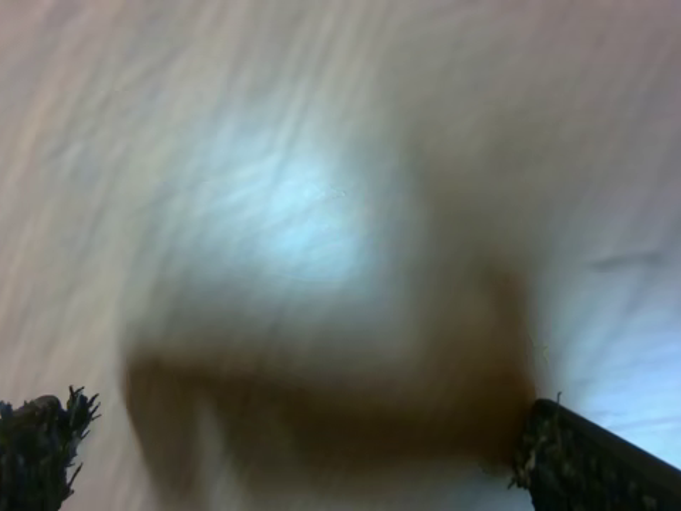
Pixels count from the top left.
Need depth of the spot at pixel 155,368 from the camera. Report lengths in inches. 4.3 in
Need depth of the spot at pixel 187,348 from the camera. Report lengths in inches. 4.2 in
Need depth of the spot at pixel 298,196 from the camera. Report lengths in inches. 3.9 in
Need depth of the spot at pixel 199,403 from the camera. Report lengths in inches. 4.3 in
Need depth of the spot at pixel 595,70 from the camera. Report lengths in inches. 3.5 in
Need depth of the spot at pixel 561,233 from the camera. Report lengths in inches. 3.7 in
